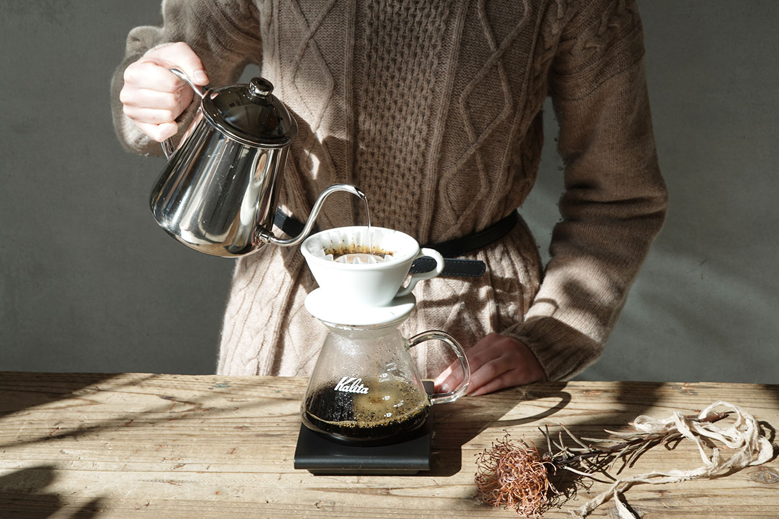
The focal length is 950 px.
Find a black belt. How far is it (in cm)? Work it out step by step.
Pixel: (441, 248)
Endpoints: (273, 222), (509, 232)
Size in the image = sqrt((509 - 273)^2 + (232 - 222)^2) = 236 px
True size ≈ 28.7 cm
Depth = focal length * true size / size in the image = 950 * 28.7 / 236 = 115.5 cm
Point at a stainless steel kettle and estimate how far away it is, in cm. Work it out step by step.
Pixel: (229, 172)
Endpoints: (207, 252), (256, 78)
Size in the image = sqrt((256 - 207)^2 + (252 - 78)^2) = 181 px
True size ≈ 16.9 cm
Depth = focal length * true size / size in the image = 950 * 16.9 / 181 = 88.7 cm
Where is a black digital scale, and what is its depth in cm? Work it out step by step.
Pixel: (365, 457)
Endpoints: (295, 458), (430, 447)
Size in the image = sqrt((430 - 295)^2 + (458 - 447)^2) = 135 px
True size ≈ 12.3 cm
Depth = focal length * true size / size in the image = 950 * 12.3 / 135 = 86.6 cm
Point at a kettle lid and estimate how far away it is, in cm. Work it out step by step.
Pixel: (250, 113)
Endpoints: (204, 96), (296, 132)
Size in the image = sqrt((296 - 204)^2 + (132 - 96)^2) = 99 px
True size ≈ 9.0 cm
Depth = focal length * true size / size in the image = 950 * 9.0 / 99 = 86.4 cm
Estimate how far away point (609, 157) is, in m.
1.143
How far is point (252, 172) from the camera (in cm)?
88.4
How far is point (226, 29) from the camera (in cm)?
112.3
